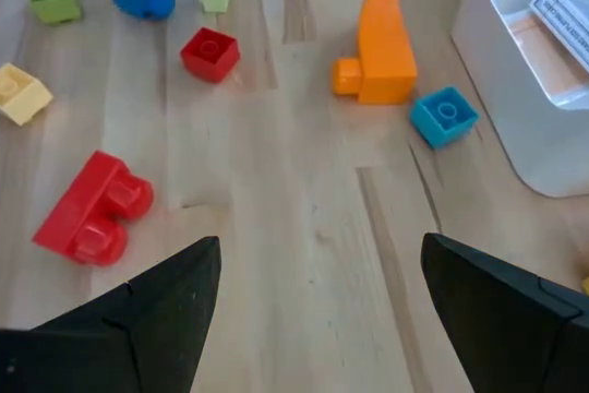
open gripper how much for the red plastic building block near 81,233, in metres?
0.042 metres

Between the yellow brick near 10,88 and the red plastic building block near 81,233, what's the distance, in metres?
0.138 metres

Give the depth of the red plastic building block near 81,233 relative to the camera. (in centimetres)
19.8 centimetres

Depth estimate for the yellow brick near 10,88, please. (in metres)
0.251 metres

